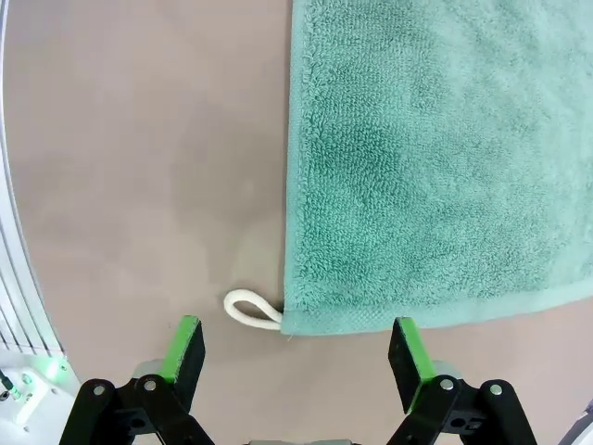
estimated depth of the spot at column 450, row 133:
0.14 m.
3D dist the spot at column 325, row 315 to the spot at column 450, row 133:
0.11 m.
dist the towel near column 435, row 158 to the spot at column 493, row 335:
0.14 m.
